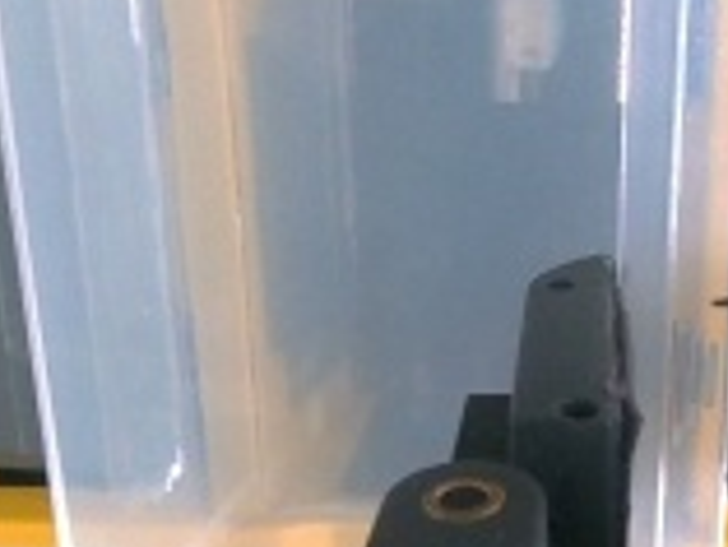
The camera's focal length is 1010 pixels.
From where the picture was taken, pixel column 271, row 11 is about 7.2 in away.
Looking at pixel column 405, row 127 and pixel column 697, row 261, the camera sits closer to pixel column 697, row 261.
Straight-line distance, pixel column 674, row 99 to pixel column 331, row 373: 4.4 in.
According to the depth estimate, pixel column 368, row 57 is 7.3 in from the camera.
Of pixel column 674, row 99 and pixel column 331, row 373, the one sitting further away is pixel column 331, row 373.
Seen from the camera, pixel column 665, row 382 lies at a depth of 3.9 in.
